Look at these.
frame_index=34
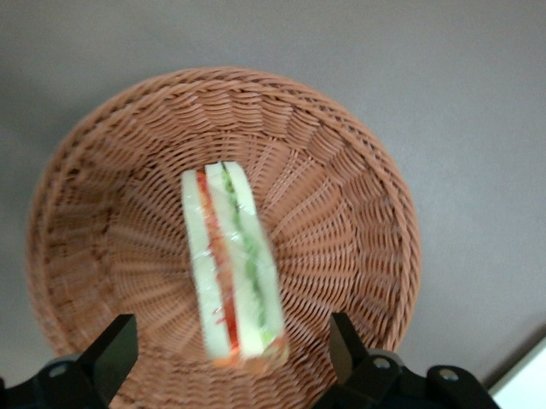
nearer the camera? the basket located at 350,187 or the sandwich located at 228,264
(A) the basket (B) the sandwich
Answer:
B
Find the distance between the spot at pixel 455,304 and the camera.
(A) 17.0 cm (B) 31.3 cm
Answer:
B
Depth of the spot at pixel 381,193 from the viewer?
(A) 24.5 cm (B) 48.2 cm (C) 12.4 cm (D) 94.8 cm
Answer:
A
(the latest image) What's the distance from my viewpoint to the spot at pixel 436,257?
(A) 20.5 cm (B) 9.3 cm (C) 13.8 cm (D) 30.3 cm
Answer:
D
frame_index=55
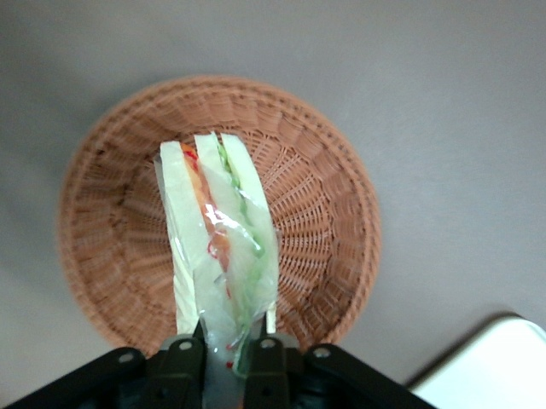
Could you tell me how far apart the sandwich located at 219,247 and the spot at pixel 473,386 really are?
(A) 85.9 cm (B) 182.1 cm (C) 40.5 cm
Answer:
C
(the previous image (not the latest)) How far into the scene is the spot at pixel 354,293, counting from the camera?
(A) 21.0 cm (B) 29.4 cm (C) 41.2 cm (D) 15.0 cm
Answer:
B
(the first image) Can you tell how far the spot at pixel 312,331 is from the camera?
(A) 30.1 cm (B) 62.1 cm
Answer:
A
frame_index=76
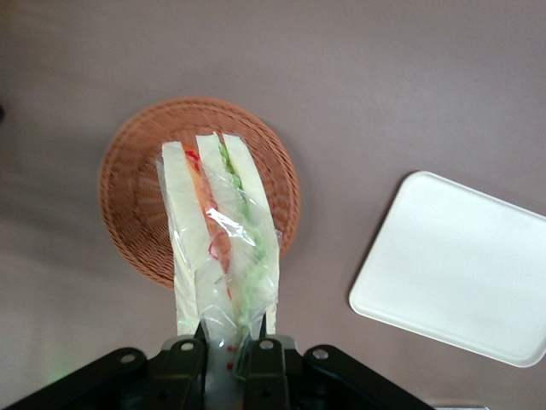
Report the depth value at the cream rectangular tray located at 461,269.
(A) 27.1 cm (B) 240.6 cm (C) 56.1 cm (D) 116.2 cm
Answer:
C
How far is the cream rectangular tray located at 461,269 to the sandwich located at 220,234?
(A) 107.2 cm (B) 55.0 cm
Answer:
B
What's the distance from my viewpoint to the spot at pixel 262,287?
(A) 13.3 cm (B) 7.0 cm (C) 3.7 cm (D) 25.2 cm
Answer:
A
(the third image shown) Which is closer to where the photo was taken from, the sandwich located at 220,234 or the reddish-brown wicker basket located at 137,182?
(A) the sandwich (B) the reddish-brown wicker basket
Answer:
A
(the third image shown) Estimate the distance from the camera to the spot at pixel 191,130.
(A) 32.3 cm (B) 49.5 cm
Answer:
B
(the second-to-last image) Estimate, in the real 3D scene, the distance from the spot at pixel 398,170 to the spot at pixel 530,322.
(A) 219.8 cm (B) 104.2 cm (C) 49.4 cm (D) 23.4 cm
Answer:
D
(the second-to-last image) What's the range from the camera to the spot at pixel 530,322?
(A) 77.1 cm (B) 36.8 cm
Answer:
B
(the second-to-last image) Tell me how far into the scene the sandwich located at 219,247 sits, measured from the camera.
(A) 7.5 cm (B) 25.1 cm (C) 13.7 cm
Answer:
C
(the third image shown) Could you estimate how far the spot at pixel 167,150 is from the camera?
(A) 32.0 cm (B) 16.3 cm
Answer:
B
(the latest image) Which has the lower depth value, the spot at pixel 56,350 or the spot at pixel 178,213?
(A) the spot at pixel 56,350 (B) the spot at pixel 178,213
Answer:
B
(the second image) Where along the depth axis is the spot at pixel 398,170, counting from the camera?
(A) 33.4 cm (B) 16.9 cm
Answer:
A
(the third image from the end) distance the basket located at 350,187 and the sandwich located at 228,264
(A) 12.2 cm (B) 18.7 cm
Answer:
A
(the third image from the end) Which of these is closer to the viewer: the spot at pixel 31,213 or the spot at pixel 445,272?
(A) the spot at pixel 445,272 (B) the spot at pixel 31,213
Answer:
B
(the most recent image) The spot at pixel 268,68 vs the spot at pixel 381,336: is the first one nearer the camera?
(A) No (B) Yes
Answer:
B
